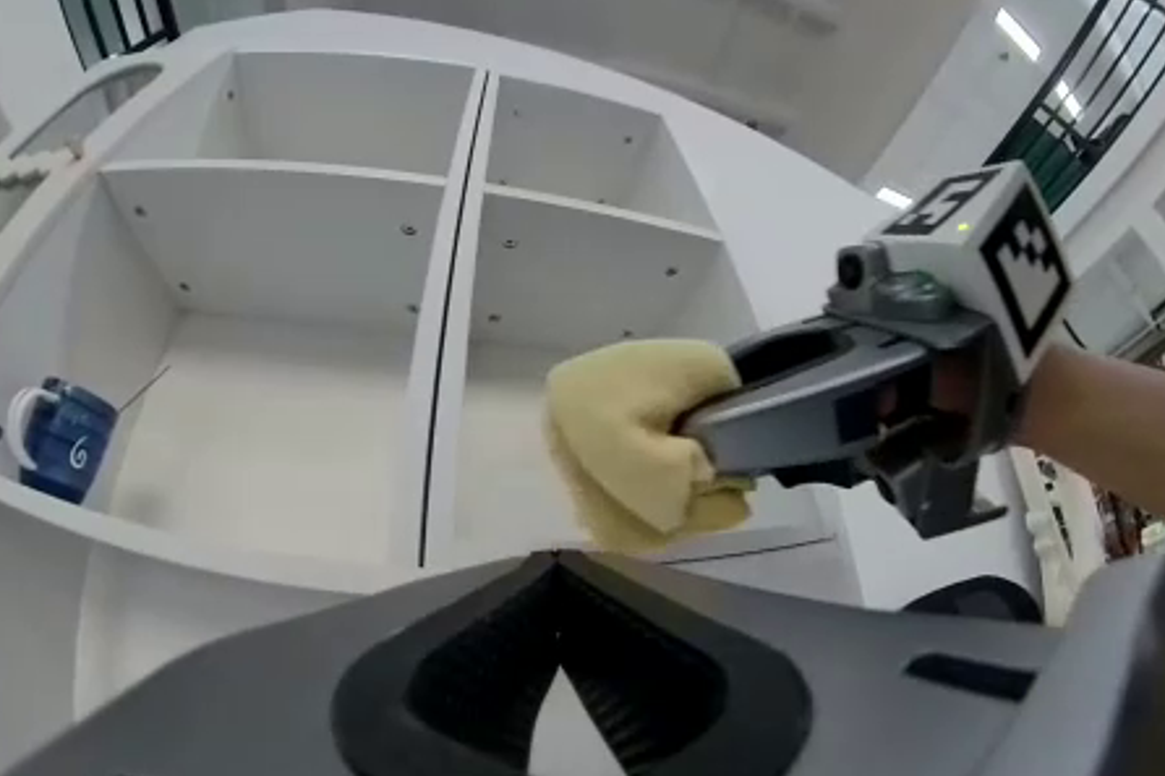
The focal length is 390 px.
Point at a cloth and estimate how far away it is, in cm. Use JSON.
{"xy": [641, 487], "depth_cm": 13.9}
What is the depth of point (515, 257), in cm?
40.7
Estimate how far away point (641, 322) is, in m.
0.509
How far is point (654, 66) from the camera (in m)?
3.195
